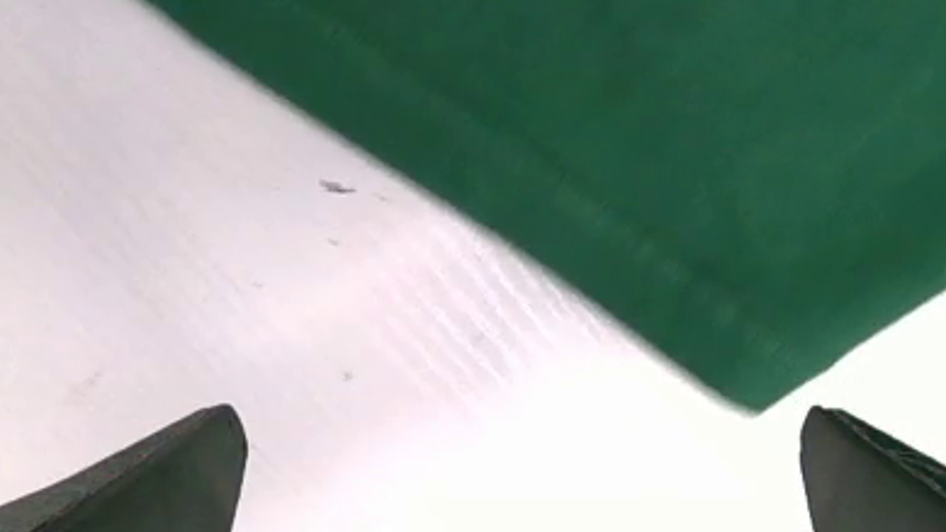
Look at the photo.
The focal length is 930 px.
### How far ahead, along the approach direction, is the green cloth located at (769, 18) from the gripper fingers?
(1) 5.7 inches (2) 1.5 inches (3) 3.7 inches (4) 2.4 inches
(3) 3.7 inches

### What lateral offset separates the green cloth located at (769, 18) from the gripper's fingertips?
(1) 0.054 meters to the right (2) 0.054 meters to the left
(1) 0.054 meters to the right

